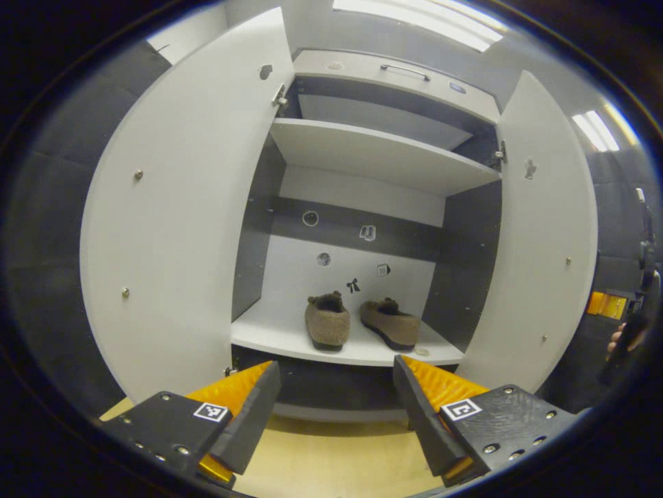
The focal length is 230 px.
how far away is the spot at pixel (x=332, y=245) from the camera in this shot
I need it in inches. Round it.
25
distance from camera to the spot at pixel (x=223, y=373)? I need it in inches. Round it.
12
Which is nearest the camera out of the spot at pixel (x=467, y=215) and the spot at pixel (x=430, y=316)?
spot at pixel (x=467, y=215)
Would the spot at pixel (x=393, y=330) be farther from the viewpoint than the spot at pixel (x=297, y=312)? Answer yes or no.
no
Give me the range from the camera to the spot at pixel (x=229, y=204). I need it in inches. Round it.
11
Now find how far the spot at pixel (x=393, y=330) is from the spot at pixel (x=430, y=316). I need it in inches. Round it.
10
